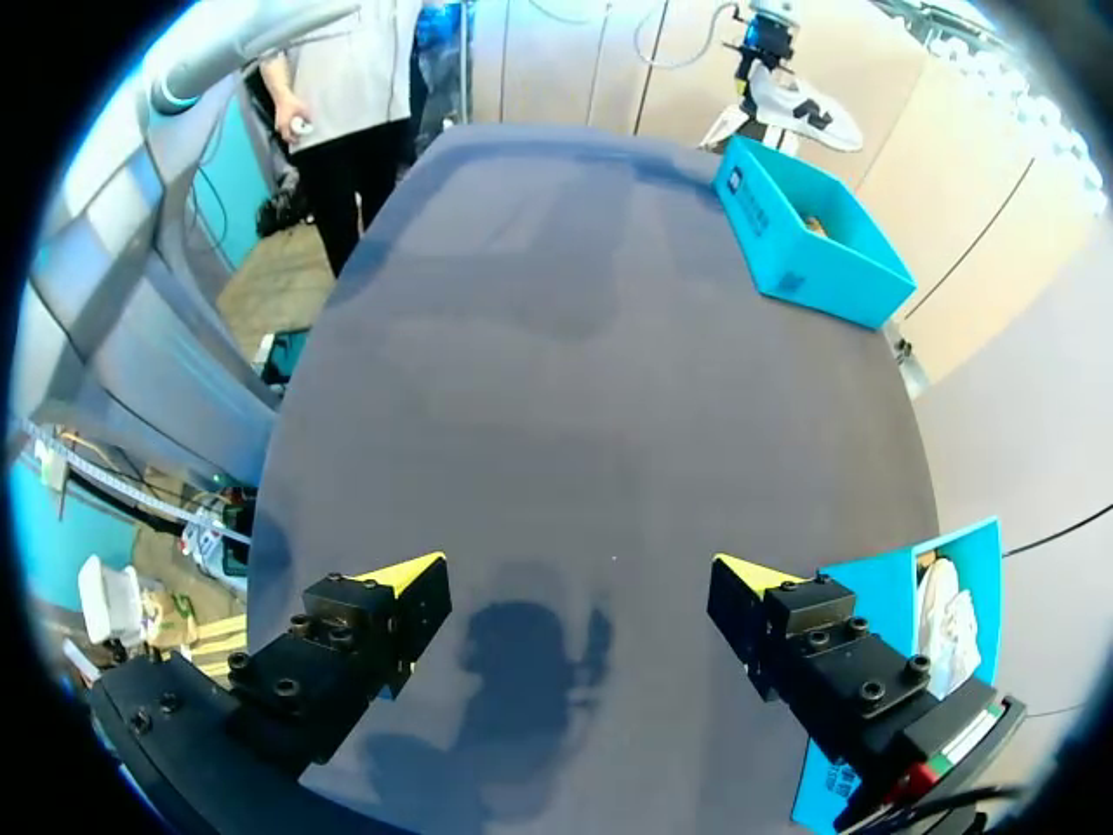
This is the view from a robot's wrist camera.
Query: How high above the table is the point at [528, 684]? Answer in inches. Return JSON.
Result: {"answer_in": 0.0}
